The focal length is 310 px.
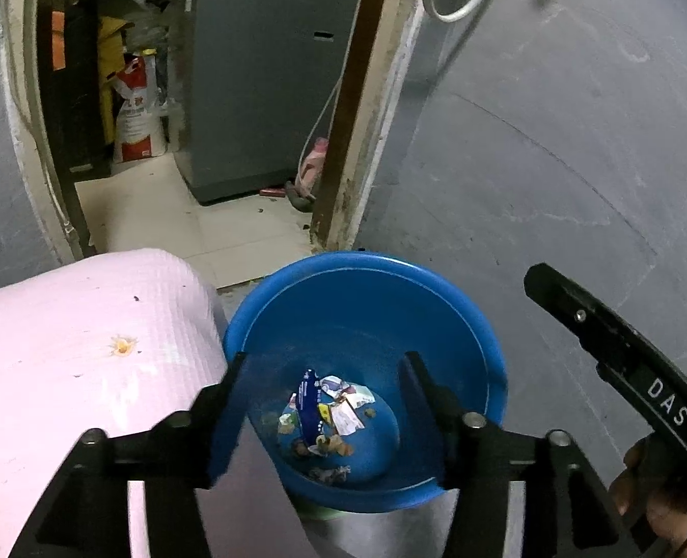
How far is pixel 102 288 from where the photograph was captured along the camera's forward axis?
0.504ft

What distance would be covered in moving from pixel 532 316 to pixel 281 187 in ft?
3.091

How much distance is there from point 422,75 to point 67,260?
34.39 inches

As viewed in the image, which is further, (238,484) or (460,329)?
(460,329)

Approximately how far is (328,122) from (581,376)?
1038mm

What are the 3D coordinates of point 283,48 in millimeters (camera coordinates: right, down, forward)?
(-161, -667, 711)

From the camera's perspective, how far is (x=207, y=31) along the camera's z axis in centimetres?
55.4

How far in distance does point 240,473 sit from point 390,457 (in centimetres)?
39.5

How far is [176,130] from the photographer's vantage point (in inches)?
37.46

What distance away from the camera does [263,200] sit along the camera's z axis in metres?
1.071

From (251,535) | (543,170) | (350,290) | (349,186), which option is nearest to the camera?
(251,535)

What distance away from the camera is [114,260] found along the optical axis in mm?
177

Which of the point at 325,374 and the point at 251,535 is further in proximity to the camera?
the point at 325,374

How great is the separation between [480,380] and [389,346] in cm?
16.9

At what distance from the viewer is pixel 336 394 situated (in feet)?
1.604

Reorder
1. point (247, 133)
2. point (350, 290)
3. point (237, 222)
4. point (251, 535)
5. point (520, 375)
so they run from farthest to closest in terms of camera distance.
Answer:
point (237, 222) → point (247, 133) → point (520, 375) → point (350, 290) → point (251, 535)

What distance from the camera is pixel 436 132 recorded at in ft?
2.138

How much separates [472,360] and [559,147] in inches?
16.61

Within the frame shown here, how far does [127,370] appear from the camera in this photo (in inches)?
4.90

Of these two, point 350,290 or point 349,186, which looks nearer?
point 350,290

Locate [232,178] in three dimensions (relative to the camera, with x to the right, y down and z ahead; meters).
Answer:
(-0.372, -0.340, 0.972)

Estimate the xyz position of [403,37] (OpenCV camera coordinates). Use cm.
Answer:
(13.3, -50.0, 49.8)

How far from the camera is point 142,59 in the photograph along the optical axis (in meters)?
0.861
